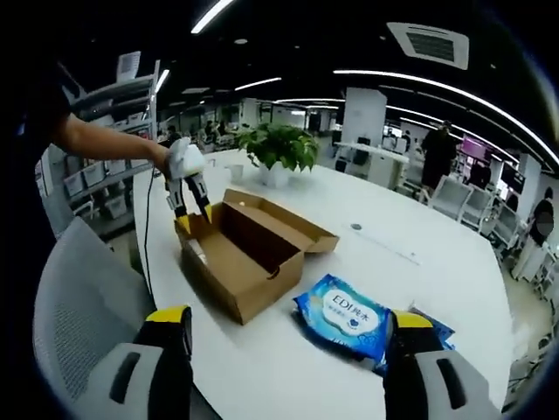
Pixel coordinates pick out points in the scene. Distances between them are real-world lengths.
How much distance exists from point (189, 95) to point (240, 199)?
6310mm

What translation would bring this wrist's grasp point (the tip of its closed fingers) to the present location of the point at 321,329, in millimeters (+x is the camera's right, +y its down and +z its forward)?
(43, 110, 129)

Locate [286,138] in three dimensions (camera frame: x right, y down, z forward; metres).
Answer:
(-0.007, -0.358, 0.711)

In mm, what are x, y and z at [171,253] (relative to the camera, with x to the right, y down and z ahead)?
(-310, 76, 421)

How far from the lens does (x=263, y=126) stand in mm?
713

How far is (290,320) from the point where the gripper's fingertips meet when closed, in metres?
0.21

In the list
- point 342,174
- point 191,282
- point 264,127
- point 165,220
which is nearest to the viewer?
point 191,282

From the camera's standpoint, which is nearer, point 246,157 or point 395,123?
point 246,157

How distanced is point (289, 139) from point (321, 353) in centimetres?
74.2

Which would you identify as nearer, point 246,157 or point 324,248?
point 324,248

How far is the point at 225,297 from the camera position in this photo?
0.868 feet

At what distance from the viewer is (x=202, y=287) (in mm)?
344

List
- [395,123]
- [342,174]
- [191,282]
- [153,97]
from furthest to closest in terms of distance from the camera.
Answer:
[395,123] → [153,97] → [342,174] → [191,282]

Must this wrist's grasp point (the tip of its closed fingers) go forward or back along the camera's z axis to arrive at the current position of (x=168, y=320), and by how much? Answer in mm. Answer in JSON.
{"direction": "back", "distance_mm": 51}

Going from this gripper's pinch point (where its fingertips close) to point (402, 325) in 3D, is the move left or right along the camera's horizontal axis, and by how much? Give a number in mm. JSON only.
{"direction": "right", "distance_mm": 48}

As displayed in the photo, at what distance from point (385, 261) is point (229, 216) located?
0.44m

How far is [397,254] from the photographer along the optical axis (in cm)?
47.1

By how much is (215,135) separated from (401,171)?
5.47 m

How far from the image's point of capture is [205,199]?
1.317 ft

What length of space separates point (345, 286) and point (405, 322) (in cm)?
26.6

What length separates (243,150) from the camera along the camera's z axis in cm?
175.9

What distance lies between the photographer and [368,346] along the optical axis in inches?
8.61

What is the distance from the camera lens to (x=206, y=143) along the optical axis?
5252mm

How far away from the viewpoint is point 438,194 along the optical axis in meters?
1.48

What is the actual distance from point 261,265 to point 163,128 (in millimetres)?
6369

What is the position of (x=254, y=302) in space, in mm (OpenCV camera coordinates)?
(-53, 123, 274)

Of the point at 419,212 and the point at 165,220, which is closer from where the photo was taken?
the point at 165,220
